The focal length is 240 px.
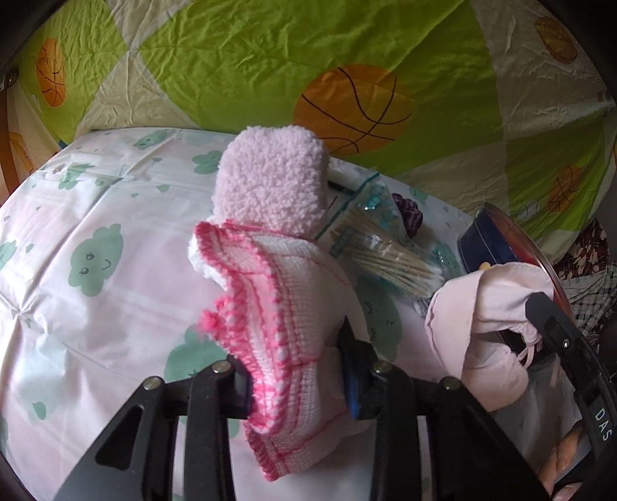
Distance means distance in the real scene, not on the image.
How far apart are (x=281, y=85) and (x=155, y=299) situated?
0.861ft

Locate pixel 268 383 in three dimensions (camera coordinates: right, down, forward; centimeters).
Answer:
(-1.2, 4.2, 7.4)

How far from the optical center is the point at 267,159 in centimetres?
12.4

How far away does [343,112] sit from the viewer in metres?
0.252

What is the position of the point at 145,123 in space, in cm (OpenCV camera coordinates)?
(-24.6, -22.0, 26.1)

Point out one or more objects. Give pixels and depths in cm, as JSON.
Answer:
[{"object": "fluffy pale pink sock", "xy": [270, 181], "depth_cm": 12.3}]

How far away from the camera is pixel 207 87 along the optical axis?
21.9 centimetres

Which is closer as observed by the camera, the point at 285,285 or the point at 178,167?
the point at 285,285

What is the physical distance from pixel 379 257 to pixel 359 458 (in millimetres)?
132

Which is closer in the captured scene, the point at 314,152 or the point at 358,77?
the point at 314,152

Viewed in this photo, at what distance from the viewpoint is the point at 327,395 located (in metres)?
0.082

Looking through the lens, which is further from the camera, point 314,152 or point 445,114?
point 445,114

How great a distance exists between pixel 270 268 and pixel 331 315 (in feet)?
0.119

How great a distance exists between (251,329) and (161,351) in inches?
2.73

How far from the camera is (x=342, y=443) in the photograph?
0.100 m

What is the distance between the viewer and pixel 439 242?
0.267 m

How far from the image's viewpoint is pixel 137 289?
0.403 ft

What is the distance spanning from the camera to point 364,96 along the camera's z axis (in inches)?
8.92
